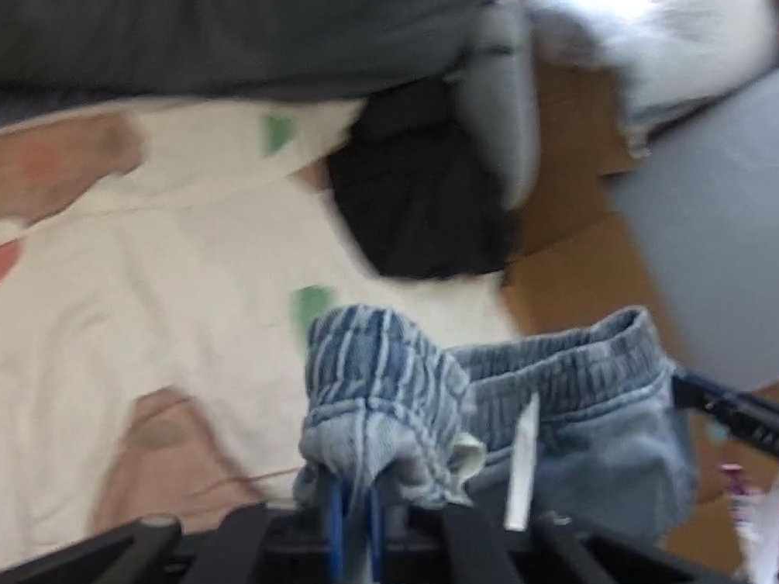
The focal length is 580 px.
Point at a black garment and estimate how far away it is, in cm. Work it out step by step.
Pixel: (417, 195)
Edge pixels: (369, 103), (461, 274)
Size in the image = sqrt((461 - 369)**2 + (274 - 103)**2) = 194 px
Real size ~ 21.2 cm
Depth = focal length * real size / size in the image = 580 * 21.2 / 194 = 63.4 cm
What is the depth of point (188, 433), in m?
0.357
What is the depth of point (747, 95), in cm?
67.6
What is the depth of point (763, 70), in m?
0.658
